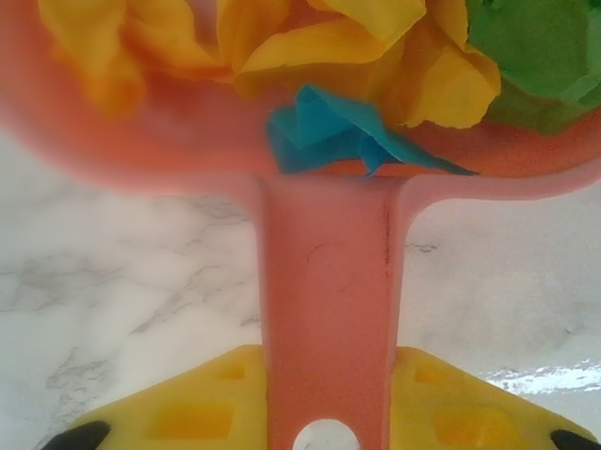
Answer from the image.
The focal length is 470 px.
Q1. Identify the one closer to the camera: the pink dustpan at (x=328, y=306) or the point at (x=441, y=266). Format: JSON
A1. {"estimate": "pink dustpan at (x=328, y=306)"}

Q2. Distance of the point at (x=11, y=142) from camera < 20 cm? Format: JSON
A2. {"estimate": true}

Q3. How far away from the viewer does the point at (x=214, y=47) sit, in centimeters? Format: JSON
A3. {"estimate_cm": 10.0}

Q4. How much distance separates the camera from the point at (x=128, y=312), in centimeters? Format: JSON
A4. {"estimate_cm": 12.3}

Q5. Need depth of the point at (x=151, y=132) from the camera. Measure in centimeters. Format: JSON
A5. {"estimate_cm": 11.3}

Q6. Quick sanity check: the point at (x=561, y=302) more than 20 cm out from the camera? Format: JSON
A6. {"estimate": false}

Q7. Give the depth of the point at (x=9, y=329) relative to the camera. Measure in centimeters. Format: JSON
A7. {"estimate_cm": 12.5}

